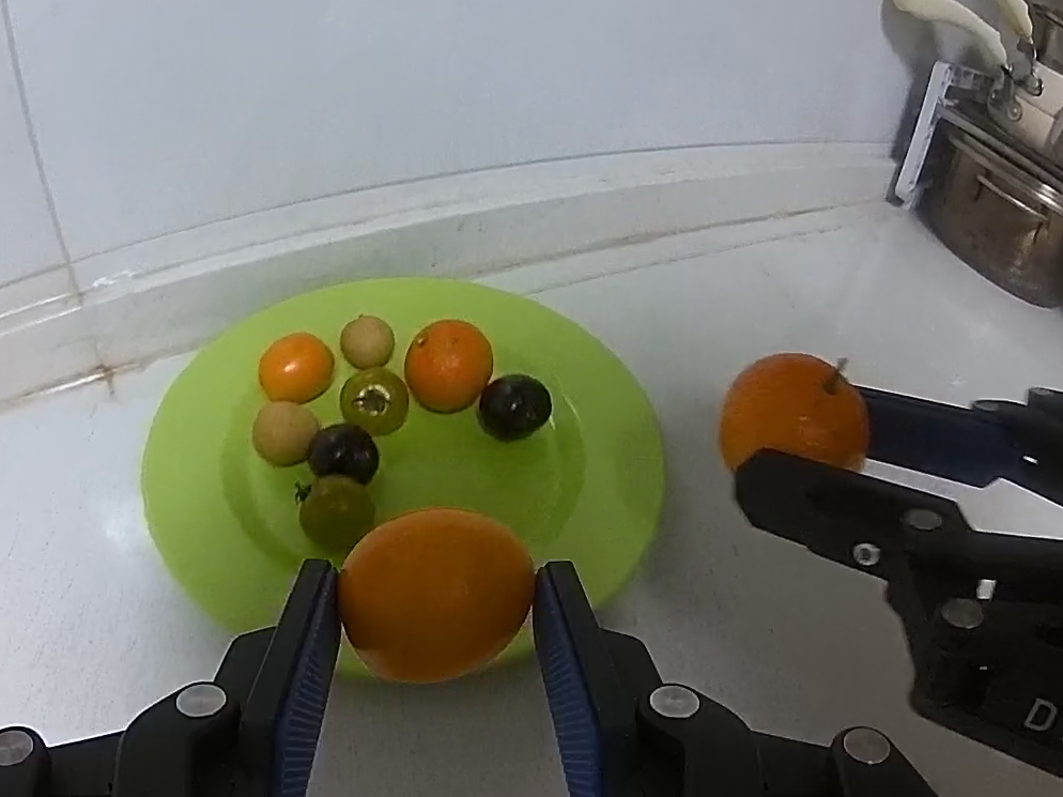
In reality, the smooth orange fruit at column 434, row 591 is 3 cm wide.
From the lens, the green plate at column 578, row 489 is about 26 cm away.
